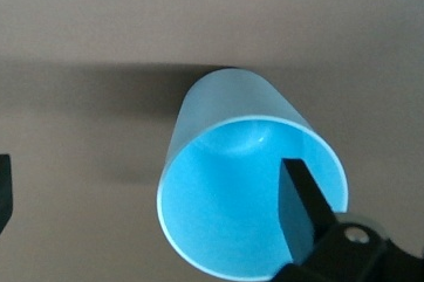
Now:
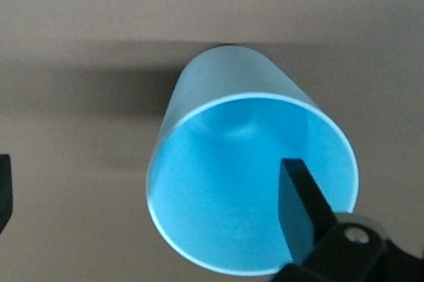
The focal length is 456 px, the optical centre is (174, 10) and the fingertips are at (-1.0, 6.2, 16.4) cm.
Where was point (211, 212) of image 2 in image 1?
[216, 224]
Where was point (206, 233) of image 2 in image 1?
[212, 243]
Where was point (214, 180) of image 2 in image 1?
[219, 195]
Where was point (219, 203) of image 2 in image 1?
[223, 215]
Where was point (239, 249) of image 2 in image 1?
[242, 258]
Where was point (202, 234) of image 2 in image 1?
[208, 244]
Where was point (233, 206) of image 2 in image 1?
[236, 219]
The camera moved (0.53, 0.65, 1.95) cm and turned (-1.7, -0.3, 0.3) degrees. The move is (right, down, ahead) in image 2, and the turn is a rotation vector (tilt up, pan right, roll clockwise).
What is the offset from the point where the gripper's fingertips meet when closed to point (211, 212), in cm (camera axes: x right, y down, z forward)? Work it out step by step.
In image 1: (216, 224)
Lens distortion: small
With the camera's turn undone = (216, 224) rotated by (1.7, 0.3, -0.3) degrees = (219, 208)
Shift in x = 219 − 211 = 8 px, too small to triangulate
Depth by eye ≈ 19.9 cm
Right of the camera = (x − centre x) × depth / focal length = (211 − 174) × 19.9 / 456 = 1.6 cm
Down from the camera = (y − centre y) × depth / focal length = (212 − 10) × 19.9 / 456 = 8.8 cm
Offset = (right, down, depth) − fingertips = (1.6, 8.8, 19.9) − (-1.0, 6.2, 16.4) = (2.6, 2.6, 3.5) cm
Is that point where the fingertips would close? no
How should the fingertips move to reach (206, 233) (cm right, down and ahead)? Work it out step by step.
In image 1: (212, 243)
Lens distortion: small
With the camera's turn undone = (212, 243) rotated by (1.7, 0.3, -0.3) degrees = (215, 226)
Shift in x = 215 − 206 = 9 px, too small to triangulate
Depth by eye ≈ 18.7 cm
Right of the camera = (x − centre x) × depth / focal length = (206 − 174) × 18.7 / 456 = 1.3 cm
Down from the camera = (y − centre y) × depth / focal length = (233 − 10) × 18.7 / 456 = 9.1 cm
Offset = (right, down, depth) − fingertips = (1.3, 9.1, 18.7) − (-1.0, 6.2, 16.4) = (2.3, 2.9, 2.3) cm
Is that point where the fingertips would close? no
